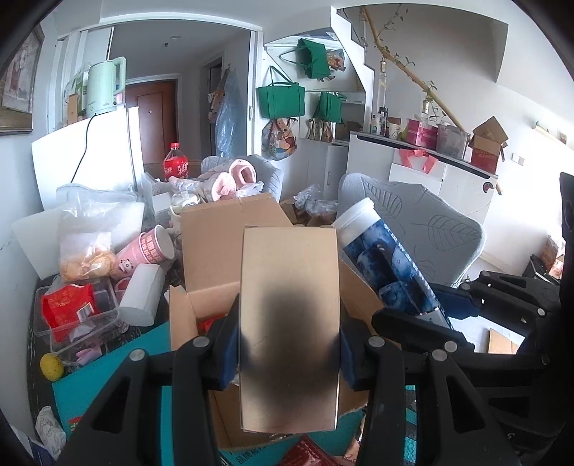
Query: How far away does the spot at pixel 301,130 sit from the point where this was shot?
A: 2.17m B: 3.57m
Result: A
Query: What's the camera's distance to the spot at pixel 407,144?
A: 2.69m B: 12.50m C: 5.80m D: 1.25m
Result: D
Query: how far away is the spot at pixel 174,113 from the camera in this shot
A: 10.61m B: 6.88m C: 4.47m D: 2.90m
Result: D
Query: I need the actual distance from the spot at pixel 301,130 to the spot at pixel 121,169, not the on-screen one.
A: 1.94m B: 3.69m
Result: A
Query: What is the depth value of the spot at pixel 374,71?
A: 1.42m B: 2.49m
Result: A
